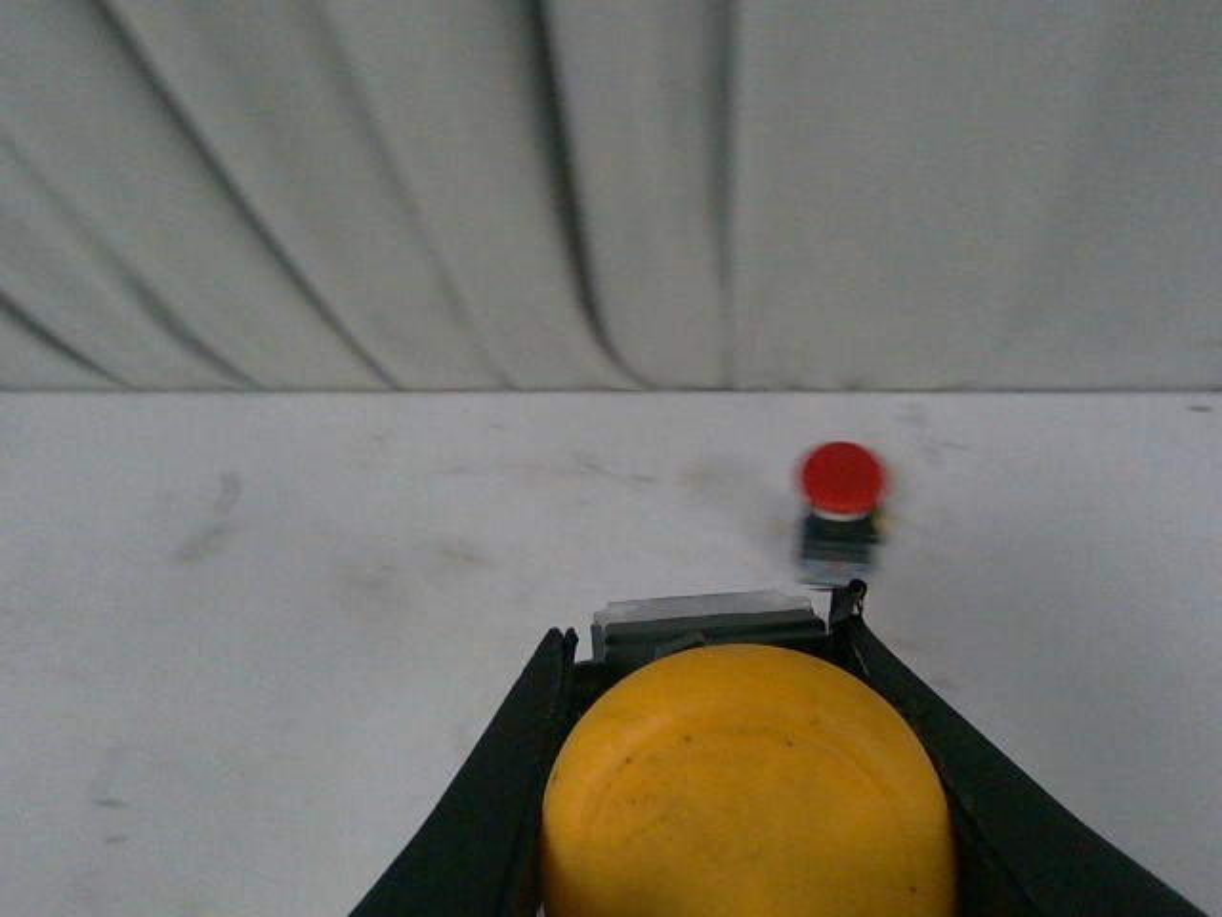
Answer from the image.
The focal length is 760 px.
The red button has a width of 0.03 m.
